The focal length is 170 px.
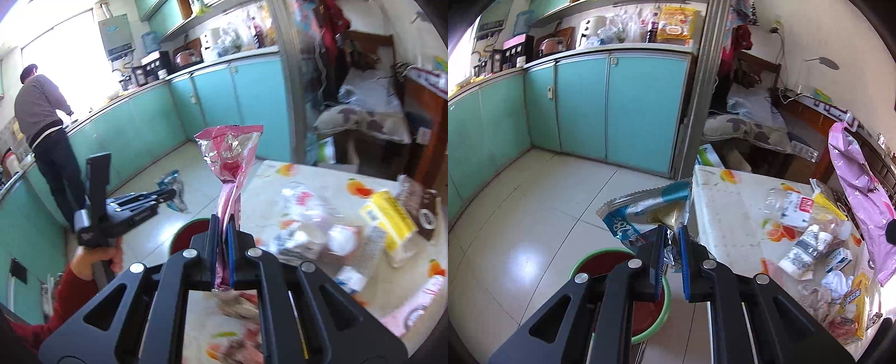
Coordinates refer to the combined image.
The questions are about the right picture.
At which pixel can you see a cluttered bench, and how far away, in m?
(751, 131), 0.733 m

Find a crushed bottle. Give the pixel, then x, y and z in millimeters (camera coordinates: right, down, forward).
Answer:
(792, 207), at (190, 30, 223)

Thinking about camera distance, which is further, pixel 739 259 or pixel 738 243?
pixel 738 243

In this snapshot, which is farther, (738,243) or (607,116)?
(607,116)

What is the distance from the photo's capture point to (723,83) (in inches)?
38.25

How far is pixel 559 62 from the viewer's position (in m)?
0.672

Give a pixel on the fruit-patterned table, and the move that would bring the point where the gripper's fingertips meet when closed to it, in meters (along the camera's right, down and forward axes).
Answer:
(728,213), offset (0.095, 0.007, 0.150)

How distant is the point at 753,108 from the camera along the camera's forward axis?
0.735 metres

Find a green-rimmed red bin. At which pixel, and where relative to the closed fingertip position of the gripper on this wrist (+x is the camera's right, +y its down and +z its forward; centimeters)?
[602, 263], offset (-18.6, 16.6, 27.5)

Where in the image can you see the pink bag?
[859, 179]

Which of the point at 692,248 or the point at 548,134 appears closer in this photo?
the point at 692,248

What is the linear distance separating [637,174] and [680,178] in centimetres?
39.9

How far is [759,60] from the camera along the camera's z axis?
2.847 feet

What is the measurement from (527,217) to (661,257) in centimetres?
95.1

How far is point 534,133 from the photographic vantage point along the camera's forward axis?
1.038 meters

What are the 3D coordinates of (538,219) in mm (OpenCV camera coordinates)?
(-683, 157, 671)

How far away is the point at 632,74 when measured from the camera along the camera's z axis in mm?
714

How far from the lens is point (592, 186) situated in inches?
36.42

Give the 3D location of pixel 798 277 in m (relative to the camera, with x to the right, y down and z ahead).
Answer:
(0.176, 0.126, 0.169)

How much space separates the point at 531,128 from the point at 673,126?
1209 millimetres

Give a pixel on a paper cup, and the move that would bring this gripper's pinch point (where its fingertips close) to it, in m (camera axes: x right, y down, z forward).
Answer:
[806,252], offset (0.188, 0.054, 0.043)

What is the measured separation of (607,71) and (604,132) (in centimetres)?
37.5

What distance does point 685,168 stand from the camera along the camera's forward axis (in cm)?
72.1
